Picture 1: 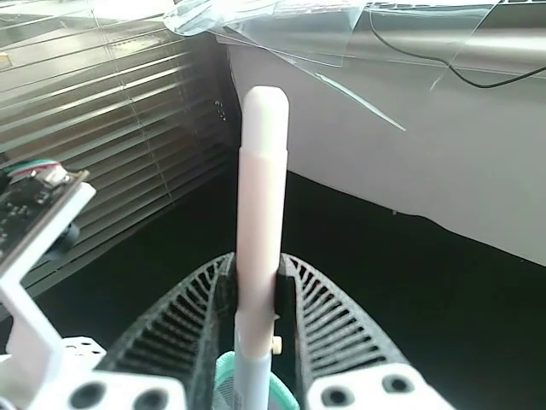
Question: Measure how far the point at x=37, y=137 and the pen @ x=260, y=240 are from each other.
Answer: 0.591m.

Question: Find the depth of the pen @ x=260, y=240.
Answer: 0.123m.

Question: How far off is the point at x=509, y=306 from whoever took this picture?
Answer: 0.478m.

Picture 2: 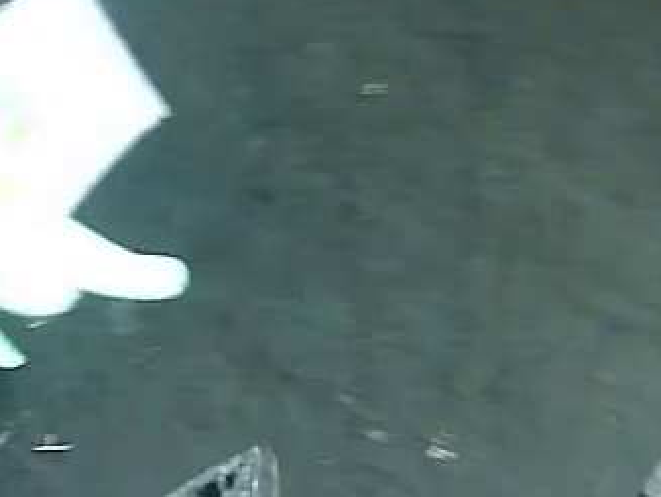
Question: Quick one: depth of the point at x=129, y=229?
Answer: 0.257m.

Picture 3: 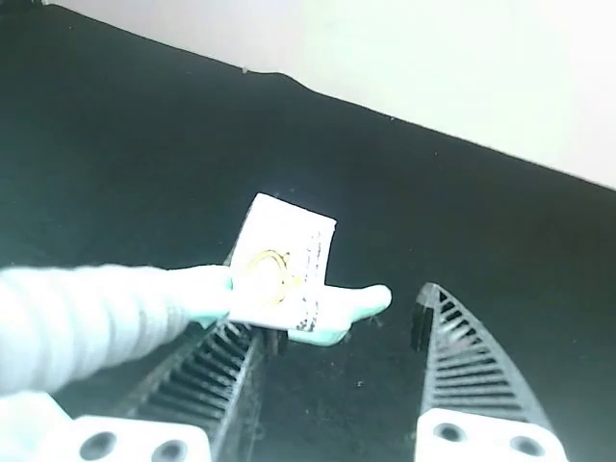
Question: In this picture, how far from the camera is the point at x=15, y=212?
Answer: 0.376m.

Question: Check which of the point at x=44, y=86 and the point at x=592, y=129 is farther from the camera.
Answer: The point at x=44, y=86.

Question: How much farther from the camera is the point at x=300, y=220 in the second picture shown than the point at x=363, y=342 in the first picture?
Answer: 0.172m.

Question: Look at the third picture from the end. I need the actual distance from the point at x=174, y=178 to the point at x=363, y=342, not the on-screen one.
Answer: 0.752m.

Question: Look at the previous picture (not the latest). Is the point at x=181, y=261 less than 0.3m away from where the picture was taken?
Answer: Yep.

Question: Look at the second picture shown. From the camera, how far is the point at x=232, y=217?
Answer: 0.261m.

